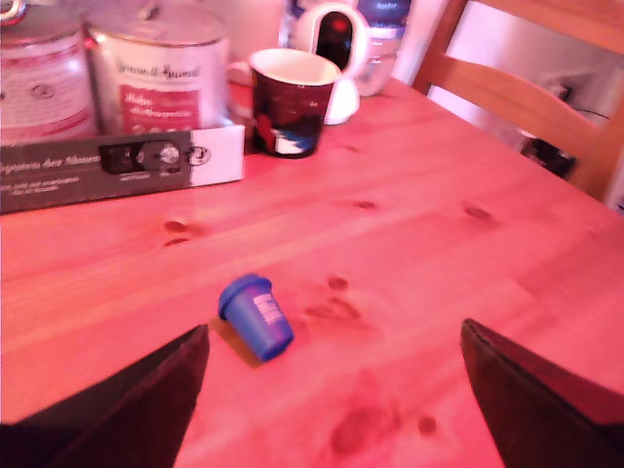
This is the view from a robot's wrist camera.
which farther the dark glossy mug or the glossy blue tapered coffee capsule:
The dark glossy mug
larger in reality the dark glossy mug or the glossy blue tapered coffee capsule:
The dark glossy mug
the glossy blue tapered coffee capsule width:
0.027 metres
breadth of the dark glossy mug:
0.069 metres
